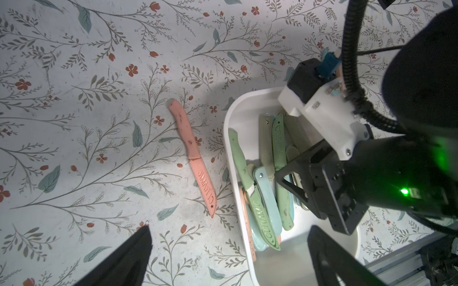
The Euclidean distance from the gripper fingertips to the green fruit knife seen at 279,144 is seven inches.
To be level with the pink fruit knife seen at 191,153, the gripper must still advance six inches.
